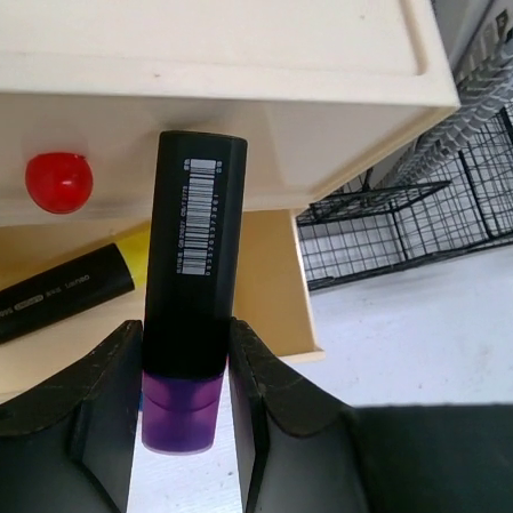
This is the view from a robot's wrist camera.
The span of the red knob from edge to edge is 1.8 cm.
